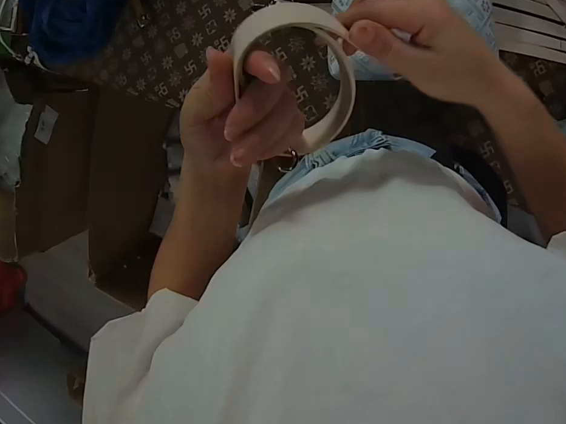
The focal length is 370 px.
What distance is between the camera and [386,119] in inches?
19.44

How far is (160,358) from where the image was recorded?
0.213 m

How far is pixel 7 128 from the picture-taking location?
1094 millimetres

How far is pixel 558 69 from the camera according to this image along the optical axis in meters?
0.404

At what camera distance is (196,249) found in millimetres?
315

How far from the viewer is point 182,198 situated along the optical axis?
1.001 ft

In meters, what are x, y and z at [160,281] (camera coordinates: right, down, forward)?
(-0.120, 0.070, 0.346)

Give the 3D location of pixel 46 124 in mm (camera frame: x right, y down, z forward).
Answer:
(-610, -199, 791)

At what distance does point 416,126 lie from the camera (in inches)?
19.13

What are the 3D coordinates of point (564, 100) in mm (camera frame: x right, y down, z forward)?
(408, -154, 412)

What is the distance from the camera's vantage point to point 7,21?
0.574 m

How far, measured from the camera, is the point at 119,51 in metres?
0.579
